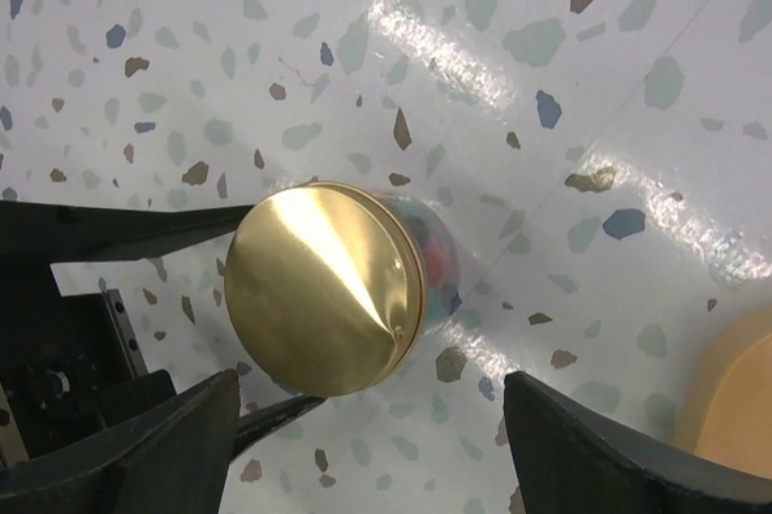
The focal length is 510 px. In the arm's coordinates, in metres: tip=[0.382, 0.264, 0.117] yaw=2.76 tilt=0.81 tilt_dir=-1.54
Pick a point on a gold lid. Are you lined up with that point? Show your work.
Gold lid: at (326, 292)
Spot straight below the gripper: (418, 351)
Offset right in the picture ~ -0.034 m
Offset up in the picture ~ 0.022 m
Picture right, in the arm's axes = (cos(yaw), sin(yaw)) = (cos(2.76), sin(2.76)) = (-0.928, 0.372)
Picture up, in the arm's axes = (-sin(yaw), cos(yaw)) = (-0.372, -0.928)
Move = offset right * picture right + offset up * picture up = -0.034 * (-0.928, 0.372) + 0.022 * (-0.372, -0.928) = (0.023, -0.033) m
Target = tip + move = (0.382, 0.264) + (0.023, -0.033) = (0.405, 0.231) m
Distance to move = sqrt(0.023**2 + (-0.033)**2) = 0.040 m
Lined up (within 0.02 m)? 0.040 >= 0.02, so no
